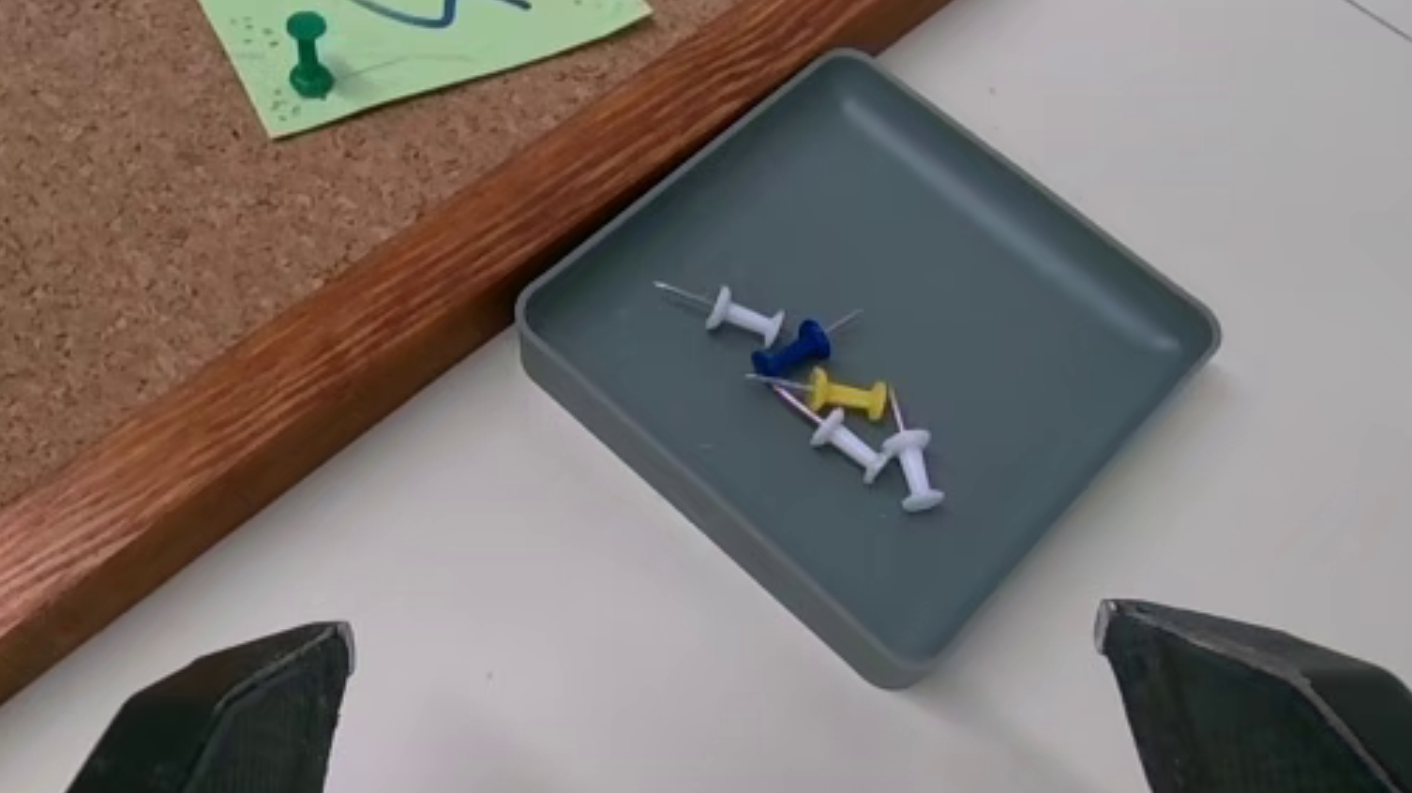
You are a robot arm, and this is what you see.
**Is the tray at column 1061, row 282 narrower than a width of 21 cm? Write 1 for yes and 0 for no.**
1

**Which lateral direction should the tray at column 1061, row 282 be displaced in so that it is horizontally centred in the frame, the camera remaining stationary?**
left

